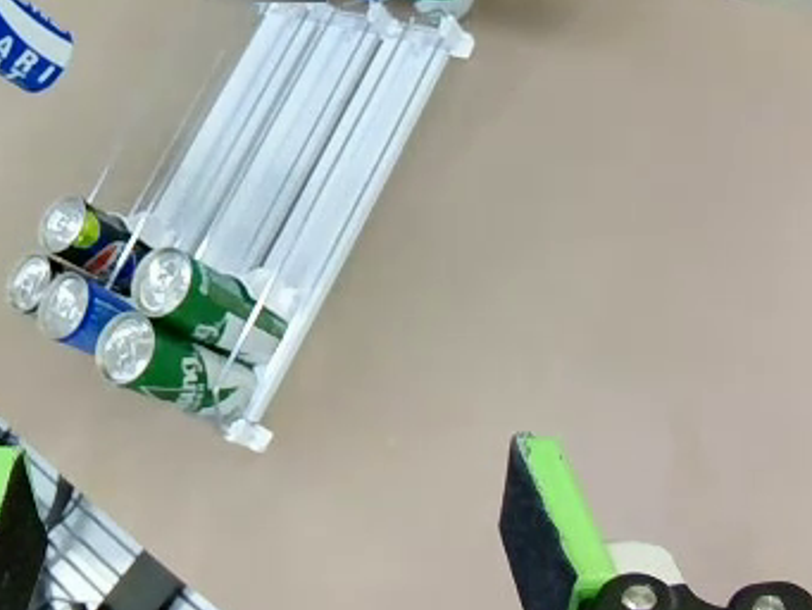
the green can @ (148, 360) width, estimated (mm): 46
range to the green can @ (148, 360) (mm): 568
